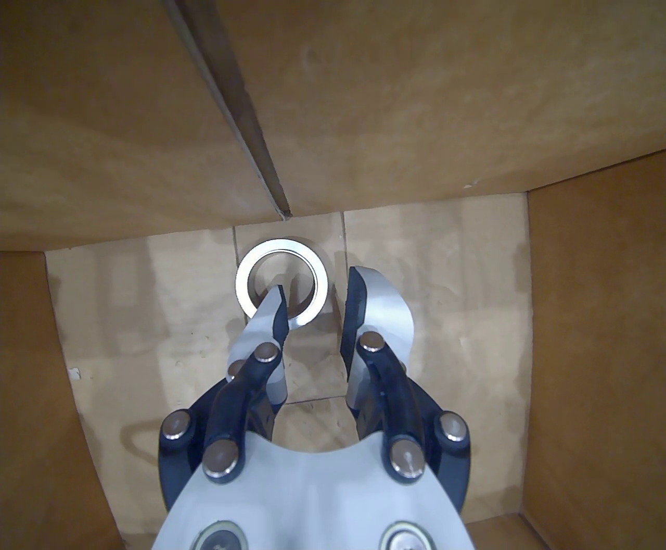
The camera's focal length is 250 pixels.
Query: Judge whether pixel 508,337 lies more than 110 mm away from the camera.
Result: yes
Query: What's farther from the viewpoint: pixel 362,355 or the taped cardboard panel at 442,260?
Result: The farther one is the taped cardboard panel at 442,260.
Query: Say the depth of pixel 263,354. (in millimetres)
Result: About 85 mm.
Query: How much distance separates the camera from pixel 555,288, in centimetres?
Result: Roughly 14.0 cm from the viewpoint.
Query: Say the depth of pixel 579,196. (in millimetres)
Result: Depth: 119 mm.
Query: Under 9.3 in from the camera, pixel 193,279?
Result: yes
